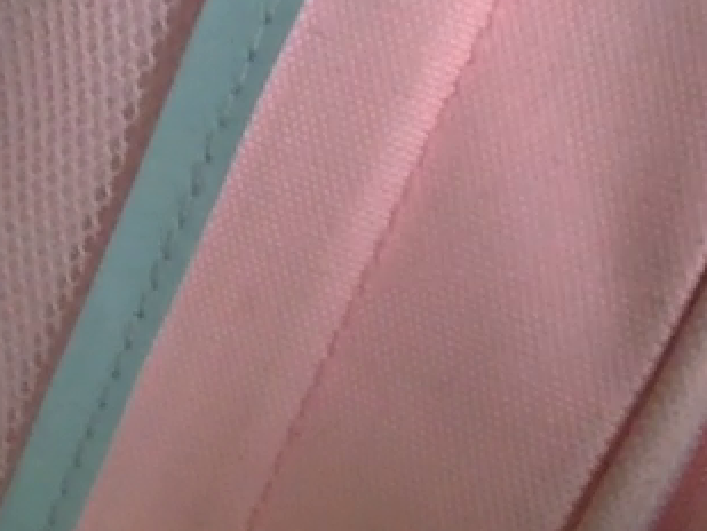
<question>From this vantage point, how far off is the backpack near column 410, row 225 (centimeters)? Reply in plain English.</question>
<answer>The camera is 9.3 cm from the backpack near column 410, row 225.</answer>
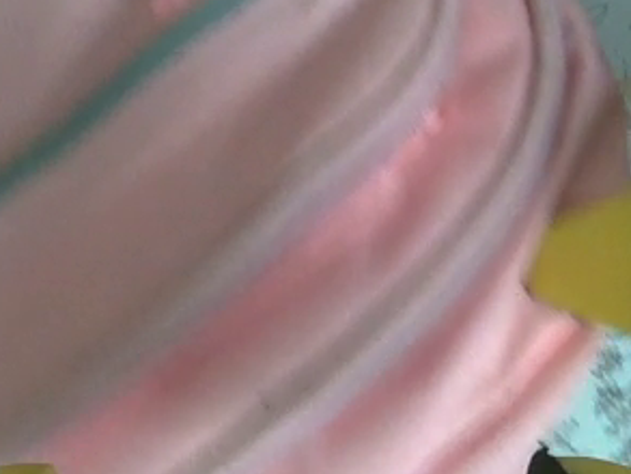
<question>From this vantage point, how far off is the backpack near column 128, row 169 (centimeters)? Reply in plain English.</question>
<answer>The camera is 18.6 cm from the backpack near column 128, row 169.</answer>
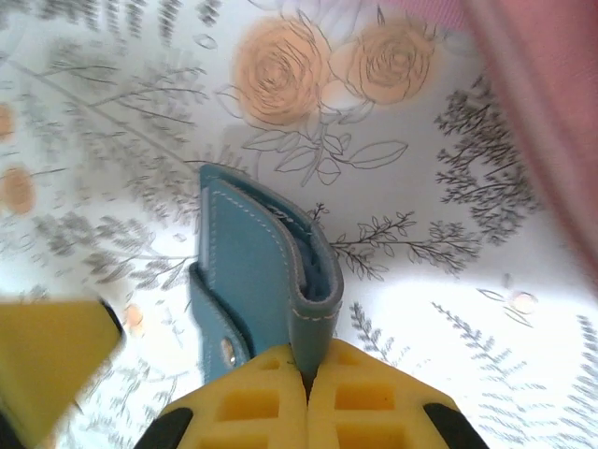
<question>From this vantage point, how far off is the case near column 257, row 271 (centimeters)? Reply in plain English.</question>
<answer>The camera is 10.2 cm from the case near column 257, row 271.</answer>
